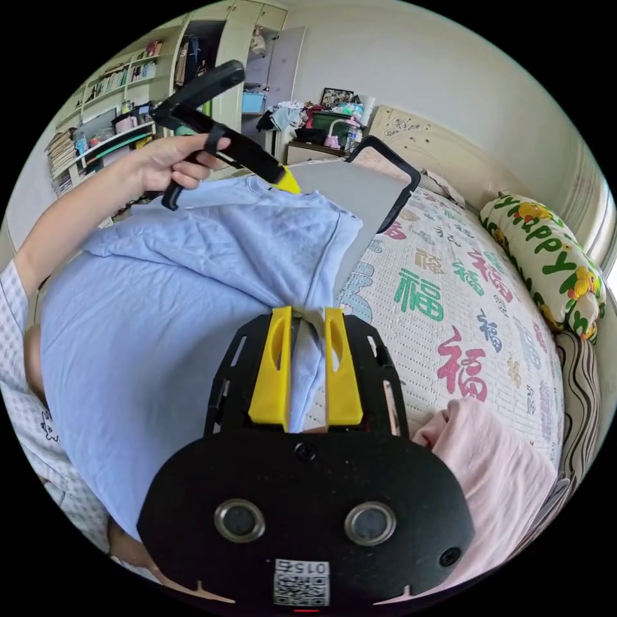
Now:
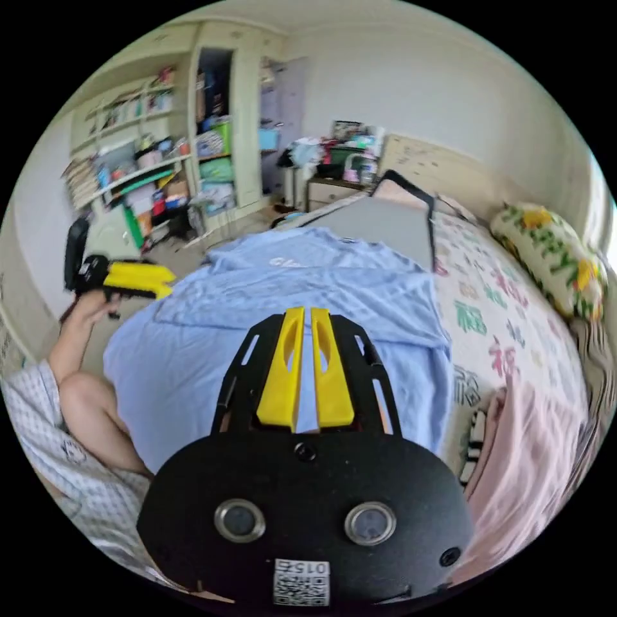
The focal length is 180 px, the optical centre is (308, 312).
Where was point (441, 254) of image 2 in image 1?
[405, 219]
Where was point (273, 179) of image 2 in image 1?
[254, 142]
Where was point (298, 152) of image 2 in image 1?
[278, 114]
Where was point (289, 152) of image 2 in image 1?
[270, 114]
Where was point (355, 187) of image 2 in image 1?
[335, 154]
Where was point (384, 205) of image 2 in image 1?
[360, 172]
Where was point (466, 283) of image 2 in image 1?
[428, 252]
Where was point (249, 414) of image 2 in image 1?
on the gripper
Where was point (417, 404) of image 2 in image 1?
hidden
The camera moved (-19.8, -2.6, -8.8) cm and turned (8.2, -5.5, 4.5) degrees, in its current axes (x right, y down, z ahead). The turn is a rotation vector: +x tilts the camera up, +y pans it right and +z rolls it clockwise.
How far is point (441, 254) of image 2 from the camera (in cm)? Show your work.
In image 1: (405, 219)
Lens distortion: too large to triangulate
Depth ≈ 61.4 cm
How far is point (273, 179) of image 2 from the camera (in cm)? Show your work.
In image 1: (254, 142)
Lens distortion: too large to triangulate
Depth ≈ 249.6 cm
